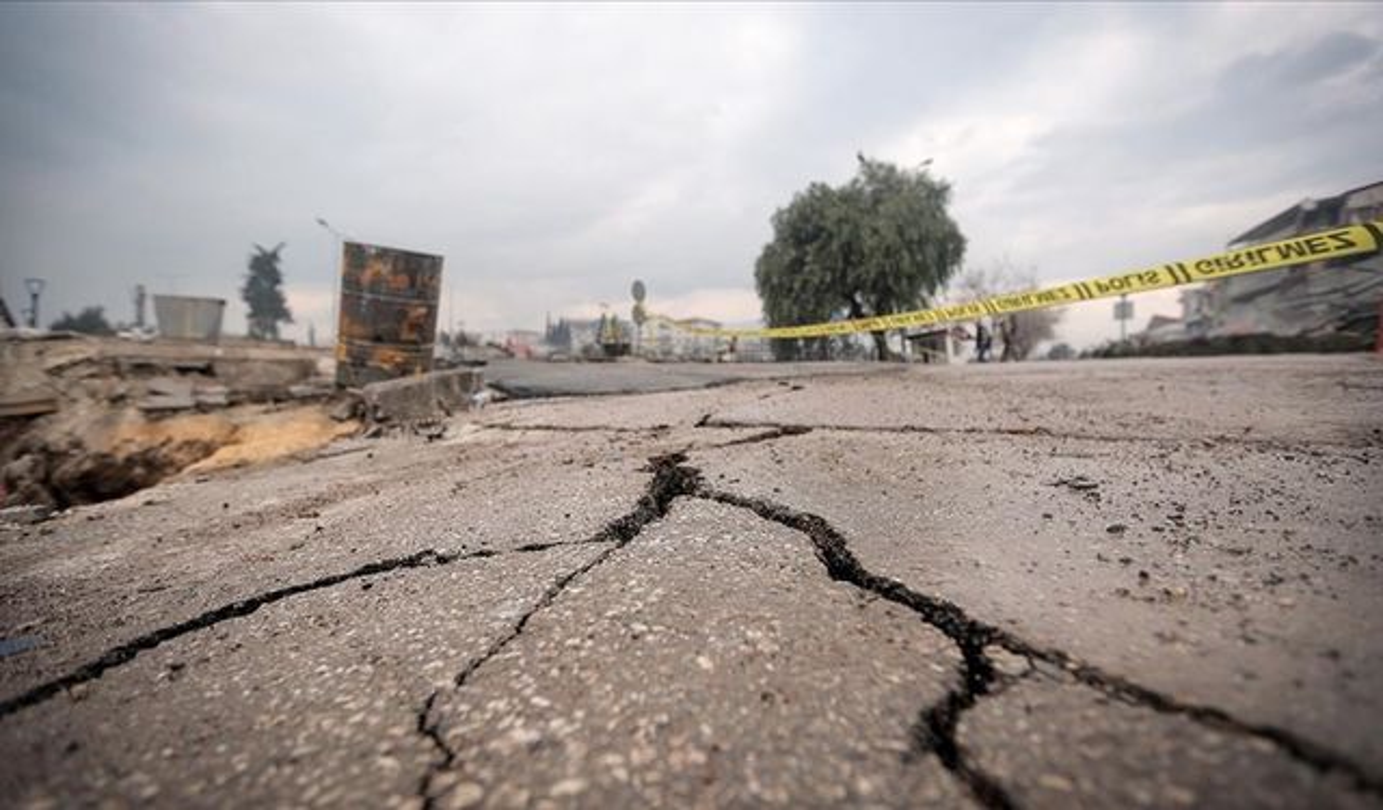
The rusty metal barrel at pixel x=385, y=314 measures 2 feet across.
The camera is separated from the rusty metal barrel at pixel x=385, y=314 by 15 feet.
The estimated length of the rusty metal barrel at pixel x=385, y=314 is 3 feet.
